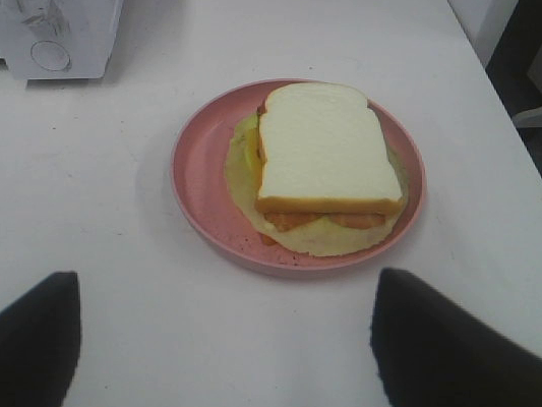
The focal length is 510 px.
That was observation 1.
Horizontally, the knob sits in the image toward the left.
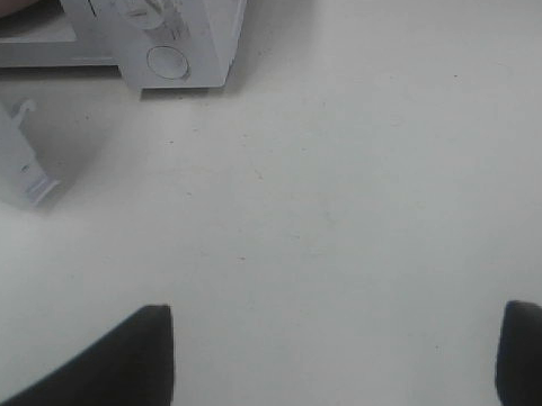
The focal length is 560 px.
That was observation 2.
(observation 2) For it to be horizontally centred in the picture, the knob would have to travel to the right.
